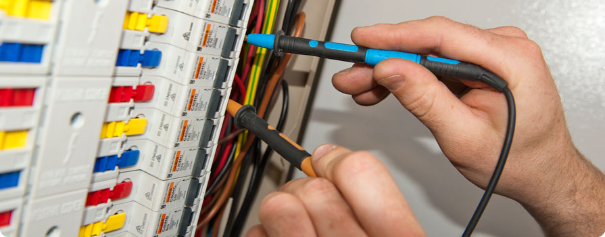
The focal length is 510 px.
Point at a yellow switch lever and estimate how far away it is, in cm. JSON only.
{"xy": [124, 128], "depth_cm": 28.3}
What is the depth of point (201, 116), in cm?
31.0
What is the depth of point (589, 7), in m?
0.382
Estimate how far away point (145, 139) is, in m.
0.301
